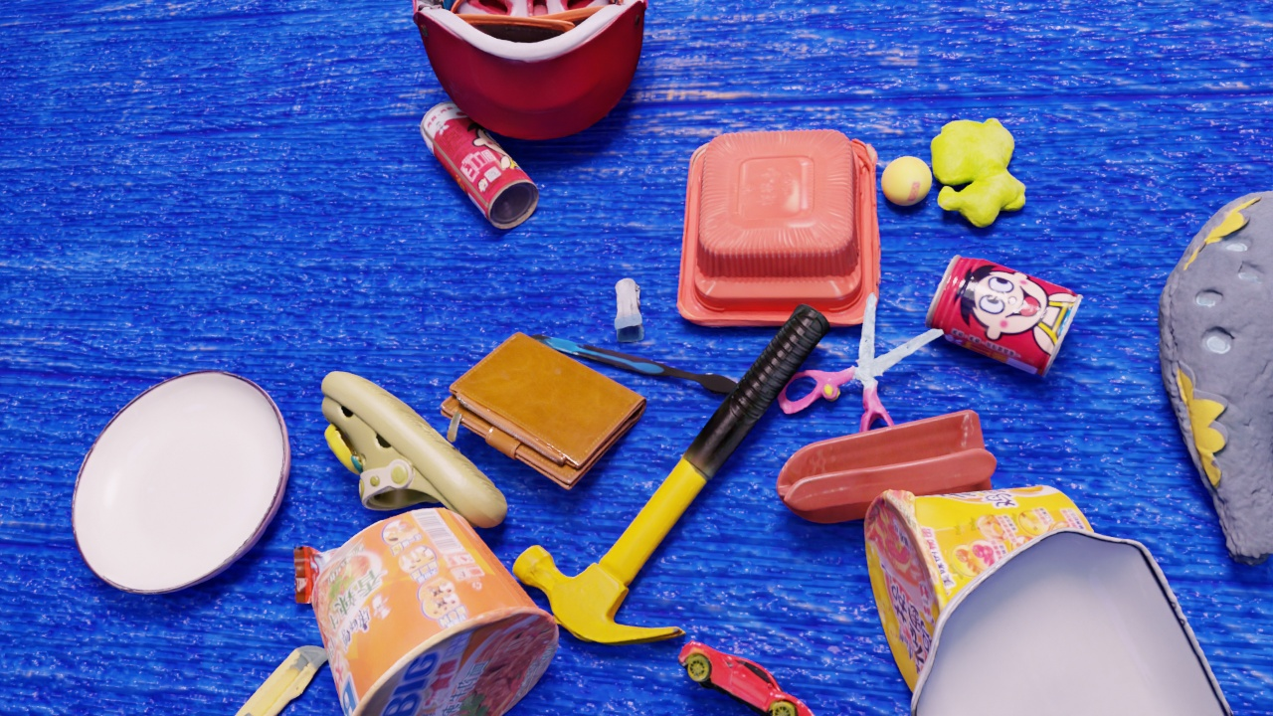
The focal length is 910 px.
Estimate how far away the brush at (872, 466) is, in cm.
63.8
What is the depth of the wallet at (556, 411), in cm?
71.9
